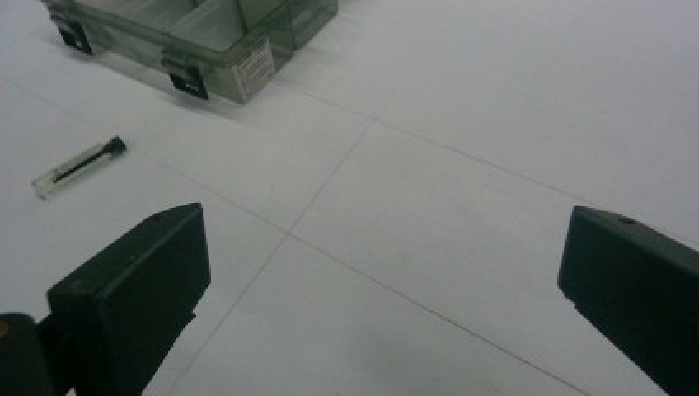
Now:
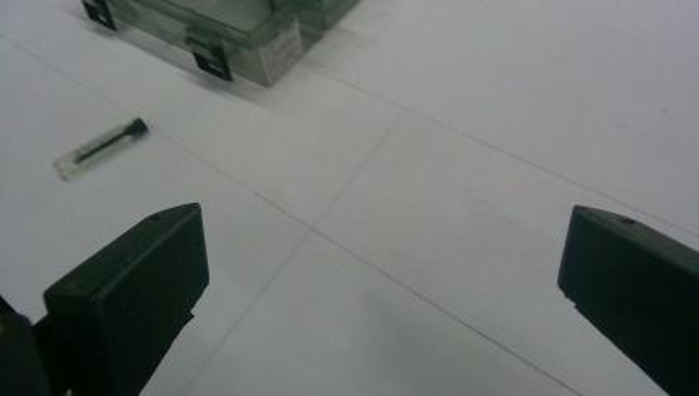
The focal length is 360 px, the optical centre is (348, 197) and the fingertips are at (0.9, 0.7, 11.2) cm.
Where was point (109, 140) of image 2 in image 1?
[88, 159]
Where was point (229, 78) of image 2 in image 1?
[205, 96]
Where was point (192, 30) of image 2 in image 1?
[167, 52]
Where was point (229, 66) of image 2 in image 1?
[205, 85]
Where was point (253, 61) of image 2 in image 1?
[227, 80]
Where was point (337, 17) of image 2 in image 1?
[306, 37]
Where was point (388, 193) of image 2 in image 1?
[360, 198]
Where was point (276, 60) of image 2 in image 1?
[249, 78]
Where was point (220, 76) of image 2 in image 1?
[196, 95]
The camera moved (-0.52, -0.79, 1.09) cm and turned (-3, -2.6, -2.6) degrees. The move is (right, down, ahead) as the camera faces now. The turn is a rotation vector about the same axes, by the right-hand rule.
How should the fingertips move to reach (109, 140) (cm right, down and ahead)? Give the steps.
Match in image 1: (88, 159)
Lens distortion: small
Corrected for the turn = (88, 159) rotated by (3, 2.6, 2.6) degrees = (113, 130)
Parallax in y = 130 - 140 = -10 px
Pixels from centre = 130 - 197 = -67 px
Depth = (focal length · move down - pixels from centre · move ahead) / parallax = (360 · (-0.79) - (-67) · 1.09) / (-10) = (-284.4 - (-73.03)) / (-10) = -211.37 / (-10) = 21.1 cm
Right of the camera ≈ -14.2 cm
Down from the camera ≈ -3.4 cm
From the fingertips = (right, down, depth) - fingertips = (-14.2, -3.4, 21.1) - (0.9, 0.7, 11.2) = (-15.1, -4.1, 9.9) cm
Between the fingers? no
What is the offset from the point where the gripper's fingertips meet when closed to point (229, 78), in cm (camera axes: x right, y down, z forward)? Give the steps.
Match in image 1: (205, 96)
Lens distortion: small
Corrected for the turn = (205, 96) rotated by (3, 2.6, 2.6) degrees = (227, 71)
Parallax in y = 71 - 78 = -7 px, too small to triangulate
Depth by eye ≈ 22.6 cm
Right of the camera = (x - centre x) · depth / focal length = (229 - 348) · 22.6 / 360 = -7.5 cm
Down from the camera = (y - centre y) · depth / focal length = (78 - 197) · 22.6 / 360 = -7.5 cm
From the fingertips = (right, down, depth) - fingertips = (-7.5, -7.5, 22.6) - (0.9, 0.7, 11.2) = (-8.4, -8.2, 11.4) cm
Between the fingers? no
